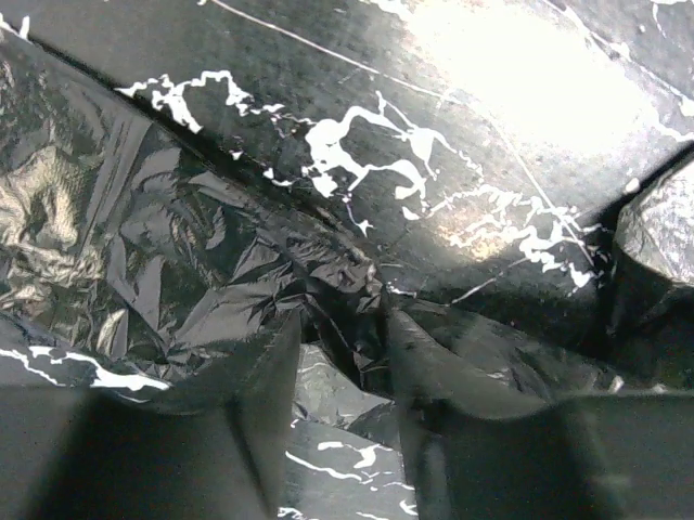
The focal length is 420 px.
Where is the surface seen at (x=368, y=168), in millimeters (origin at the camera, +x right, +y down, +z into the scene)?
(6, -31, 138)

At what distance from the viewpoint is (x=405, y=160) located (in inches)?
5.38

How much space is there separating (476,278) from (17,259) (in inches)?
6.49

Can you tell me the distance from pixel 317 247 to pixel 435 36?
0.238ft

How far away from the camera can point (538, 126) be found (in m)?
0.132

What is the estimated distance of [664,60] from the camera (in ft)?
0.404

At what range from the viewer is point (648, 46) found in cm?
12.1

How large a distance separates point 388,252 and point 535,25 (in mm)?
82

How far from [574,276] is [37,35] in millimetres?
191

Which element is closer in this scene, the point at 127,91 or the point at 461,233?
the point at 127,91

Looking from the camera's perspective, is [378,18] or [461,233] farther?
[461,233]

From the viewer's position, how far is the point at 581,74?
4.91 inches

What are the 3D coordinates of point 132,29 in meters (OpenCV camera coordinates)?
(-0.061, -0.066, 0.118)

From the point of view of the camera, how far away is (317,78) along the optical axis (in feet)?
0.408

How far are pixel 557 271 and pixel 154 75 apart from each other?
0.497ft

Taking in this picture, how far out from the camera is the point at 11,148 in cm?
12.9

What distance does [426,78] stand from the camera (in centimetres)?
12.5

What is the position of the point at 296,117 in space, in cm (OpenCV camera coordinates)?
(-1.6, -4.5, 13.0)

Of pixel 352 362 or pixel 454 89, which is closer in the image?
pixel 454 89

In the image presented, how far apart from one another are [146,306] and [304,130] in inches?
3.32

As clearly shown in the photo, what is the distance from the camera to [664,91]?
0.127 m
